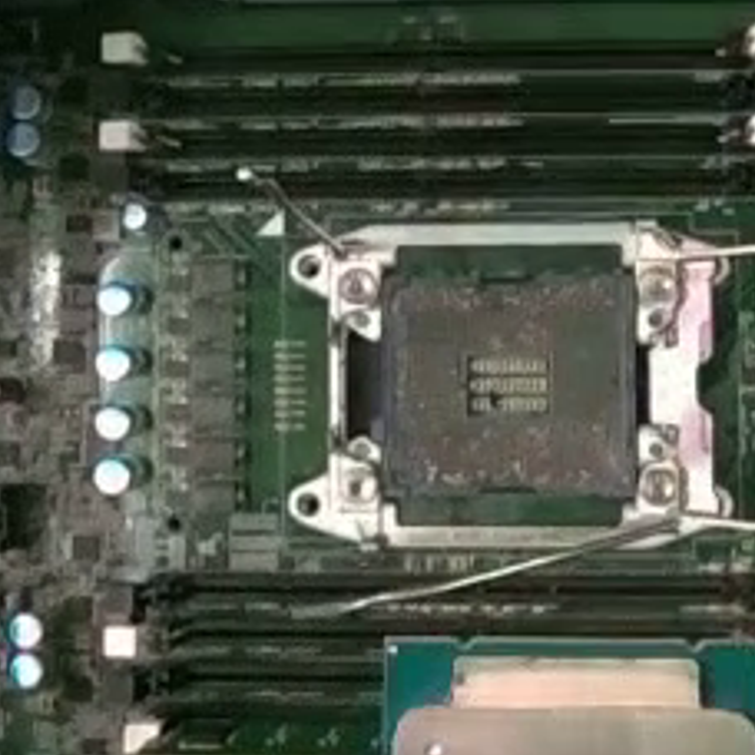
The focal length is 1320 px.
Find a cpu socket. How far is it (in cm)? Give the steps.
Location: (514, 365)
Endpoints: (329, 385), (693, 385)
Apparent size = 693 − 329 = 364 px
Actual size ≈ 8.4 cm
Depth = focal length × actual size ÷ apparent size = 1320 × 8.4 ÷ 364 = 30.5 cm
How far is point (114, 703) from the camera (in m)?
0.306
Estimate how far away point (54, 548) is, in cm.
31.2
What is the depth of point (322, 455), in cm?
31.0
